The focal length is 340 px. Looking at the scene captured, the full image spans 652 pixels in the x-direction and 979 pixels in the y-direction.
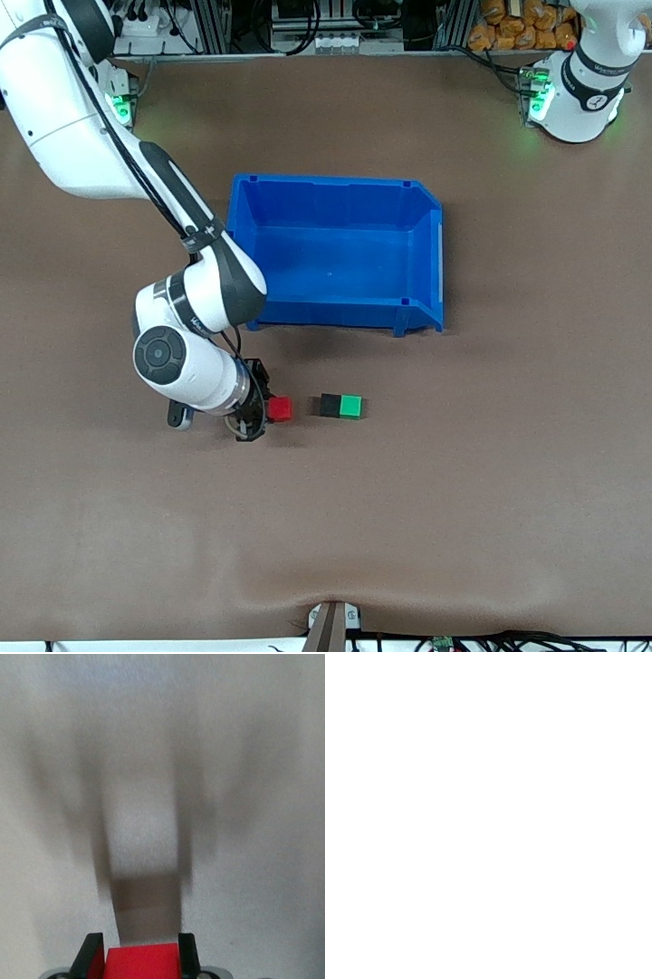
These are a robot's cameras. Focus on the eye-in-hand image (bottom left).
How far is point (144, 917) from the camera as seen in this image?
185 mm

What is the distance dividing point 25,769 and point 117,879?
0.232 ft

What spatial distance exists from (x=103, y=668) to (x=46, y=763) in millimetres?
49

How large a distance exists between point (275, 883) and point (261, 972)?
0.202 ft

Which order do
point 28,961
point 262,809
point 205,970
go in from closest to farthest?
1. point 205,970
2. point 262,809
3. point 28,961

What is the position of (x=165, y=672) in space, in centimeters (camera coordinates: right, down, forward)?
(0.1, -6.1, 14.5)

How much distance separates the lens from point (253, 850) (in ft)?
0.57

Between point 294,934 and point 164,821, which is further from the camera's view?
point 294,934

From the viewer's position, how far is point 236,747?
0.16 metres

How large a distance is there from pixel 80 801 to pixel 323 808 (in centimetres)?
12.0

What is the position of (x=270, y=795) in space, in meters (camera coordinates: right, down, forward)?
(0.053, -0.010, 0.165)

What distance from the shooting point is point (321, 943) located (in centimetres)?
19.5

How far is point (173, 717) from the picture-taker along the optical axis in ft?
0.50

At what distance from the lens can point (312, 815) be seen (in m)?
0.17

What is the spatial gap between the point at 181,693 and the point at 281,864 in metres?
0.10

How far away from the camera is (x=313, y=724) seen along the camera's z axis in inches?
6.07

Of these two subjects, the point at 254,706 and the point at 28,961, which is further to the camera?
the point at 28,961

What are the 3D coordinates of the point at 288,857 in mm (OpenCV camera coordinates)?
(66, 22, 176)

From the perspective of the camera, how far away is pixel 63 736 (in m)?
0.15

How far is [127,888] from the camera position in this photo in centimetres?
17.8

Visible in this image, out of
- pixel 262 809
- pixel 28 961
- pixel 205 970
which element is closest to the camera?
pixel 205 970

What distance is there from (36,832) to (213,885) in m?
0.10

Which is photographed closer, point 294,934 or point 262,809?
point 262,809
